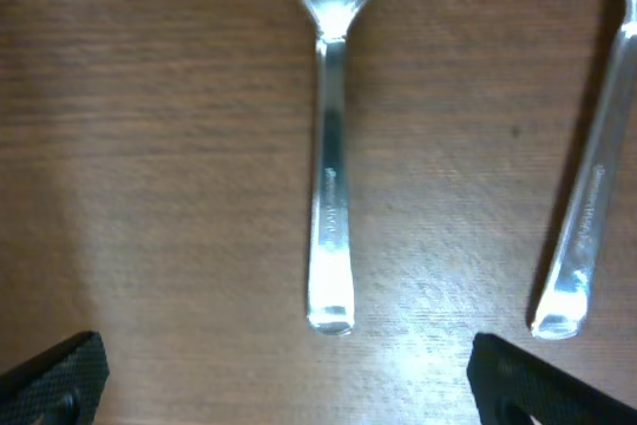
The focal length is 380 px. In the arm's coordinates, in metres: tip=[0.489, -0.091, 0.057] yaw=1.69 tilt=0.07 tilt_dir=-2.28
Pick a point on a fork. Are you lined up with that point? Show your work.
Fork: at (565, 295)
Going straight down, the gripper lands at: (291, 239)
Gap right in the image ≈ 0.111 m
Gap up in the image ≈ -0.020 m
Image right, in the arm's axes = (cos(yaw), sin(yaw)) = (cos(1.69), sin(1.69)) = (-0.119, 0.993)
Image up, in the arm's axes = (-sin(yaw), cos(yaw)) = (-0.993, -0.119)
Move = gap right × image right + gap up × image up = 0.111 × (-0.119, 0.993) + (-0.020) × (-0.993, -0.119) = (0.007, 0.113) m
Target = tip + move = (0.489, -0.091) + (0.007, 0.113) = (0.496, 0.022) m
Length of the move = √(0.007² + 0.113²) = 0.113 m
Lined up (within 0.02 m)? 0.113 ≥ 0.02, so no
